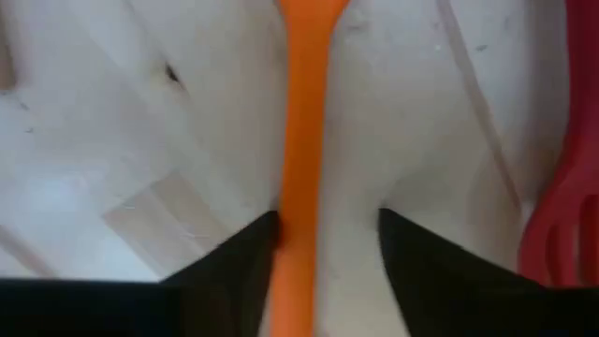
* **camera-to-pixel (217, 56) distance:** 8 cm
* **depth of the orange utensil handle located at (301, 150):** 9 cm
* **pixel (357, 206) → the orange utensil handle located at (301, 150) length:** 3 cm
